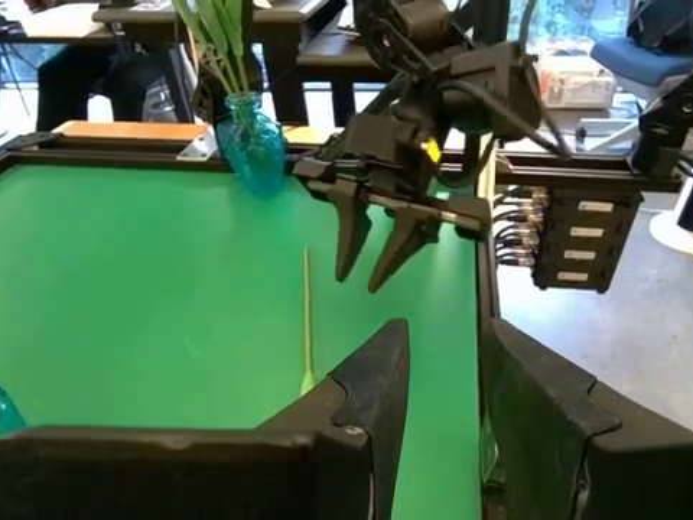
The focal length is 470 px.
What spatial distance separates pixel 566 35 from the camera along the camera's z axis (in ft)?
10.221

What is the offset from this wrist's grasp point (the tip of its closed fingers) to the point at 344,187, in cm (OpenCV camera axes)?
(-2.3, -8.3, 30.3)

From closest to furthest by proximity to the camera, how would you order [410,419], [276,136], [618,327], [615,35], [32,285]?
[410,419]
[32,285]
[276,136]
[618,327]
[615,35]

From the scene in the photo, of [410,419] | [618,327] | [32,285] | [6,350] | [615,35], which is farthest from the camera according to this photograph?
[615,35]

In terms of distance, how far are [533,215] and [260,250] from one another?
0.407 m

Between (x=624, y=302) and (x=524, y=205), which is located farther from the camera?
(x=624, y=302)

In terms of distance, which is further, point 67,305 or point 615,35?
point 615,35

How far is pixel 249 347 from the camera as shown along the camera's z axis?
44.8cm

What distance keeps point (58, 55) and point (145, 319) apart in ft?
8.029

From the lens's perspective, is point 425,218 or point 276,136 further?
point 276,136

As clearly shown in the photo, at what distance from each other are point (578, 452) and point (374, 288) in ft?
1.092

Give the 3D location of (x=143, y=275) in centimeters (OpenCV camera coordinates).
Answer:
(-22.6, 1.7, 55.1)

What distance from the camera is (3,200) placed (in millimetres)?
717

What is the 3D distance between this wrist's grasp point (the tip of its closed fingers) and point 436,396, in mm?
296

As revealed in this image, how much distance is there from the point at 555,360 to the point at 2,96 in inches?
172.21

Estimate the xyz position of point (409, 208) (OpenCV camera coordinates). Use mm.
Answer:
(52, -42, 380)

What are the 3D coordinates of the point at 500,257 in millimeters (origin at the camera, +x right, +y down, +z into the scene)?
(252, -4, 745)

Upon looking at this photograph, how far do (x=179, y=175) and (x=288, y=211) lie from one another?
0.216 meters

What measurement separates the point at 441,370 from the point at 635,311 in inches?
60.06

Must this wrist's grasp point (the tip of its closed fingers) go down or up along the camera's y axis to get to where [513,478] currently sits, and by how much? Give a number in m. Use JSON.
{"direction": "down", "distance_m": 0.019}

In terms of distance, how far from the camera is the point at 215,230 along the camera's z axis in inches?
24.23

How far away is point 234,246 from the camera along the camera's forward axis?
0.582 meters

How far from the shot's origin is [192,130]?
864 millimetres

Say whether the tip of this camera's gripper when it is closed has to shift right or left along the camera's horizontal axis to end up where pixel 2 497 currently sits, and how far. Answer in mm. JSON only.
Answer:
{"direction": "left", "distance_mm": 47}

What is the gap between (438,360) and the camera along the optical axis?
1.353ft

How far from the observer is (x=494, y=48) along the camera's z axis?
35.7 cm

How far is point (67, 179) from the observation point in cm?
76.1
